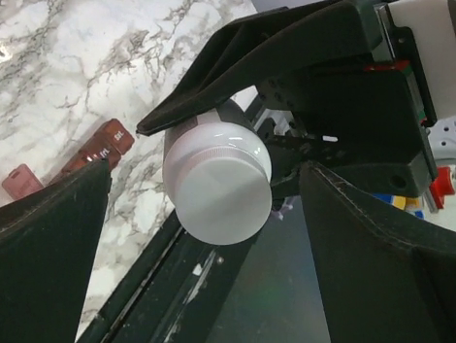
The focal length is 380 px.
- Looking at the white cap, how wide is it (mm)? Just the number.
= 38
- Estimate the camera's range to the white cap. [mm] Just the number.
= 150
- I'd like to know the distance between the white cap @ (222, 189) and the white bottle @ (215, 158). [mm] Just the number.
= 13
